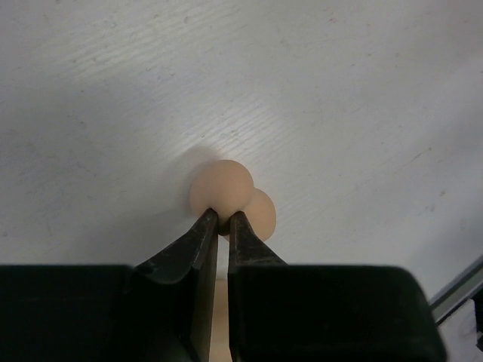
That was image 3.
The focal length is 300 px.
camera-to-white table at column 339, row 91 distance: 0.188 meters
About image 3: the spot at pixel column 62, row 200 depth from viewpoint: 0.147 meters
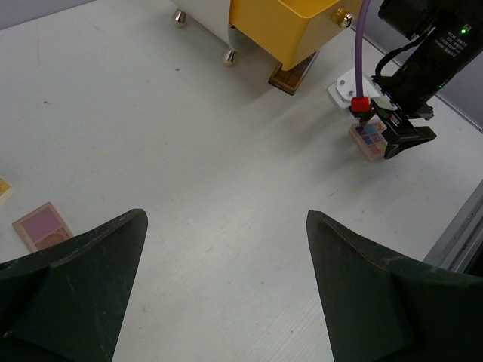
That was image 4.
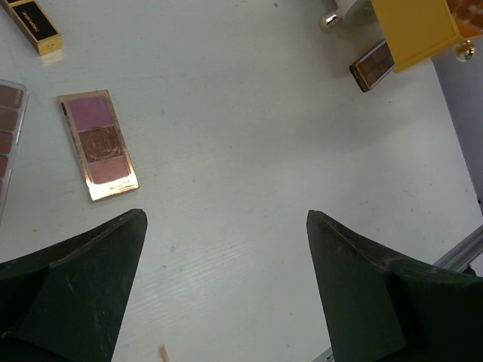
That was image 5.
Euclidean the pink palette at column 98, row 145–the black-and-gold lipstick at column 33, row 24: 0.119 meters
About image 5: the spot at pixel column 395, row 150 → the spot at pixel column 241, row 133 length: 0.309 meters
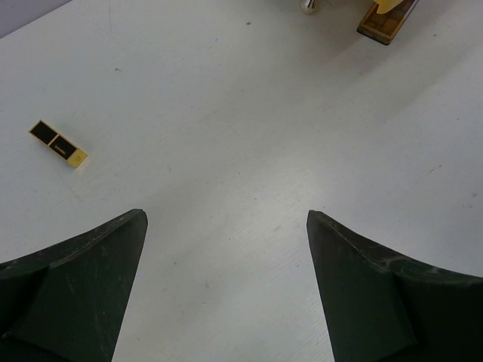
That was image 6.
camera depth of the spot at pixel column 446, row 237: 0.333 meters
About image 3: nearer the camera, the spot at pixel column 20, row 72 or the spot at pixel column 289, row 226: The spot at pixel column 20, row 72
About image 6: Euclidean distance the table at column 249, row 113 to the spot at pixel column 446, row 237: 0.278 meters
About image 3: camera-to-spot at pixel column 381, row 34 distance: 0.188 meters
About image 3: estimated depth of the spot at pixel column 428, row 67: 0.210 meters
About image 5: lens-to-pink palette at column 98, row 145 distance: 0.291 meters
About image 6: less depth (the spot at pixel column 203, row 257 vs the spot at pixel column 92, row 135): The spot at pixel column 203, row 257
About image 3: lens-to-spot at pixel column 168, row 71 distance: 0.148 meters
